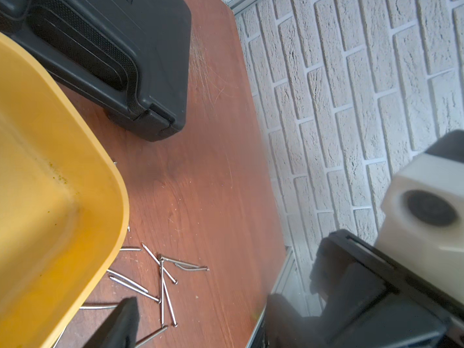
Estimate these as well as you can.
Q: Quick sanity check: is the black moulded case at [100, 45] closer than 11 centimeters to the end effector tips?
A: no
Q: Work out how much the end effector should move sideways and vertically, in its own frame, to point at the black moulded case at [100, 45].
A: 9.3 centimeters left, 9.9 centimeters up
